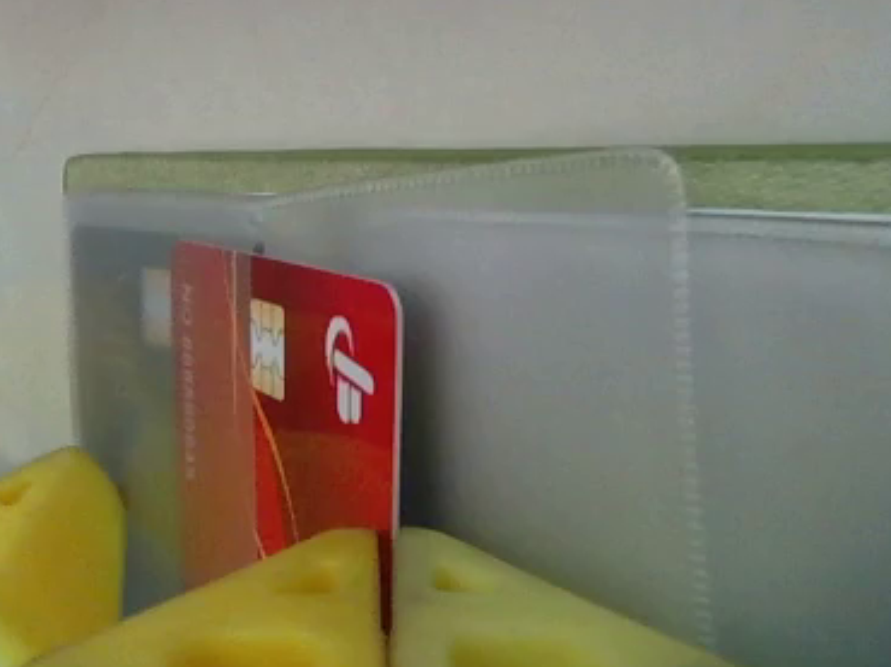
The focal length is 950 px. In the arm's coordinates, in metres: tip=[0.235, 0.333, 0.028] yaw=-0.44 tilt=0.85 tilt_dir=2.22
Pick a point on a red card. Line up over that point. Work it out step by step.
Red card: at (321, 410)
Spot straight below the gripper: (458, 546)
Offset right in the picture ≈ -0.016 m
Offset up in the picture ≈ 0.013 m
Picture right, in the arm's axes = (cos(yaw), sin(yaw)) = (cos(-0.44), sin(-0.44)) = (0.905, -0.426)
Picture up, in the arm's axes = (-sin(yaw), cos(yaw)) = (0.426, 0.905)
Move = offset right × picture right + offset up × picture up = -0.016 × (0.905, -0.426) + 0.013 × (0.426, 0.905) = (-0.009, 0.019) m
Target = tip + move = (0.235, 0.333) + (-0.009, 0.019) = (0.226, 0.352) m
Distance to move = √((-0.009)² + 0.019²) = 0.021 m
Lined up before moving (within 0.02 m)? 0.021 ≥ 0.02, so no
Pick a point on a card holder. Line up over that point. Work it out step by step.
Card holder: at (620, 174)
Spot straight below the gripper: (458, 546)
Offset right in the picture ≈ 0.016 m
Offset up in the picture ≈ 0.041 m
Picture right, in the arm's axes = (cos(yaw), sin(yaw)) = (cos(-0.44), sin(-0.44)) = (0.905, -0.426)
Picture up, in the arm's axes = (-sin(yaw), cos(yaw)) = (0.426, 0.905)
Move = offset right × picture right + offset up × picture up = 0.016 × (0.905, -0.426) + 0.041 × (0.426, 0.905) = (0.032, 0.030) m
Target = tip + move = (0.235, 0.333) + (0.032, 0.030) = (0.267, 0.363) m
Distance to move = √(0.032² + 0.030²) = 0.044 m
Lined up before moving (within 0.02 m)? 0.044 ≥ 0.02, so no
